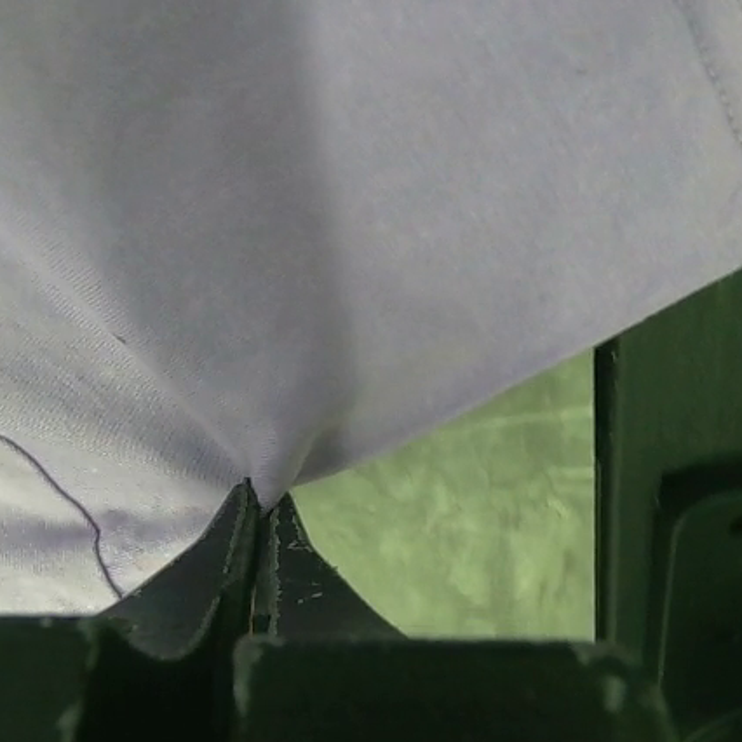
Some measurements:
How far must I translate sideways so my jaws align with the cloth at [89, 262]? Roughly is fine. left by 3 cm
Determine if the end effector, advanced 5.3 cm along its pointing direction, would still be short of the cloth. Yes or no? no
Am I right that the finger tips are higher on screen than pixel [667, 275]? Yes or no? no
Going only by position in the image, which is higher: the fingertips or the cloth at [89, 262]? the cloth at [89, 262]
